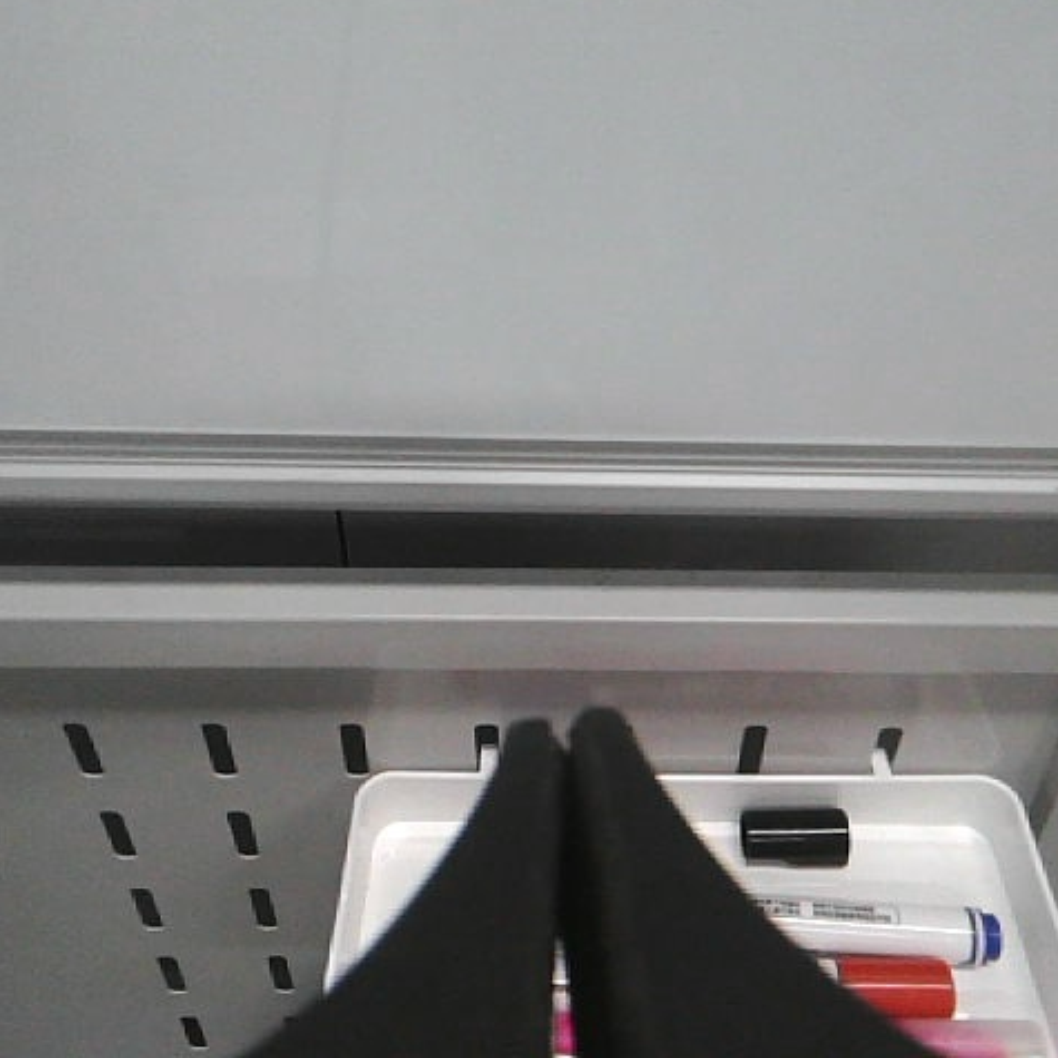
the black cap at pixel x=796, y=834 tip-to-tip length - 0.03 metres.
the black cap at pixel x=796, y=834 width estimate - 0.02 metres.
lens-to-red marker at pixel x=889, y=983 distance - 0.31 metres.
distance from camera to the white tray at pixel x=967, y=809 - 0.34 metres.
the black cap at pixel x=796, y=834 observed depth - 0.34 metres.
